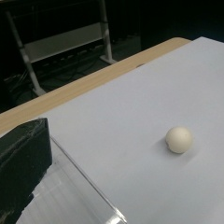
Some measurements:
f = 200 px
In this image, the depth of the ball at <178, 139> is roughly 0.292m.
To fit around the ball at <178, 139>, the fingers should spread 0.044m.
